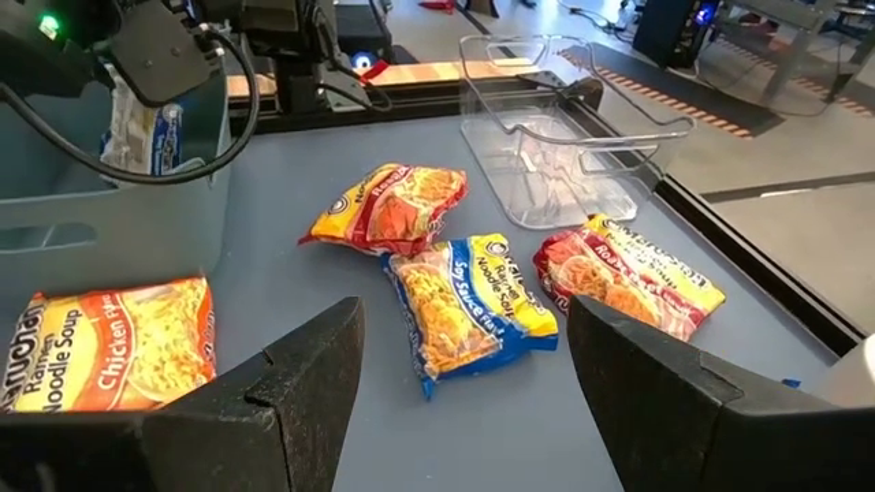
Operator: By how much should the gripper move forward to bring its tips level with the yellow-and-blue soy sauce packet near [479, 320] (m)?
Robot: Approx. 0.177 meters.
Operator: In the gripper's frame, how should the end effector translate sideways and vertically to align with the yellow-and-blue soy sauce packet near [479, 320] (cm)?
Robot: Move 2.0 centimeters to the right and 10.4 centimeters down.
